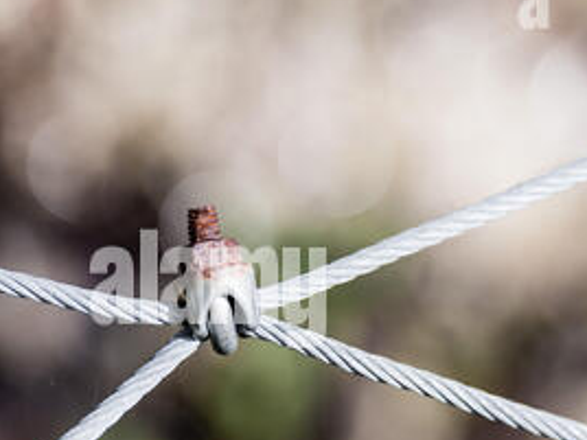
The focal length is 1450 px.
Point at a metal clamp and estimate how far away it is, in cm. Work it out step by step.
Position in the image: (217, 285)
Edges: (202, 206), (228, 353)
Apparent size = sqrt((228 - 202)^2 + (353 - 206)^2) = 149 px
Physical size: about 4.5 cm
Distance = focal length * physical size / apparent size = 1450 * 4.5 / 149 = 43.8 cm
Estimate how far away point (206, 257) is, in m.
0.432
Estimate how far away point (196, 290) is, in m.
0.434
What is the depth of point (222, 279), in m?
0.432
